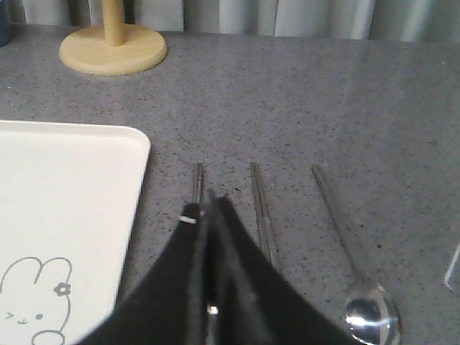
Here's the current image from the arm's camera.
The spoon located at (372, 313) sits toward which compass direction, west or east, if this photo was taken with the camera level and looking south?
west

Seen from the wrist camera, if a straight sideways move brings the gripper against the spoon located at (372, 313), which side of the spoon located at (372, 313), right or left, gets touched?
left

